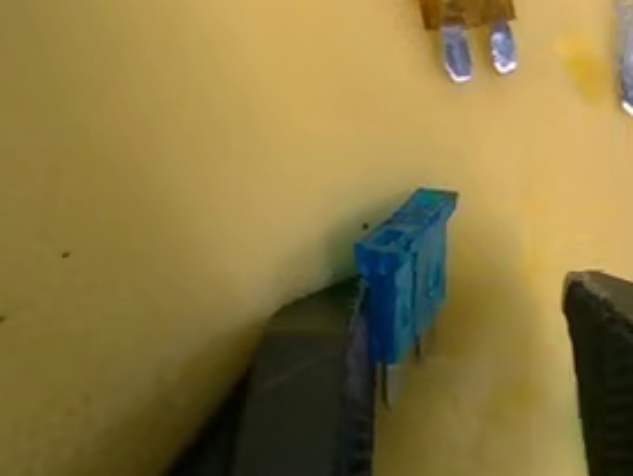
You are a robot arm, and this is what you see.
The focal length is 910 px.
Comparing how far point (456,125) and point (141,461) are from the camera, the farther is point (456,125).
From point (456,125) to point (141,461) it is 58 mm.
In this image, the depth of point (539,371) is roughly 112 mm.
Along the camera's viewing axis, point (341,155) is 95 mm out.
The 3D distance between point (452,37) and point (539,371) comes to 43 mm.
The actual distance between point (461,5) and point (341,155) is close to 29 mm.
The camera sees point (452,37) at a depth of 110 mm.
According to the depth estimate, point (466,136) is 111 mm from the camera.
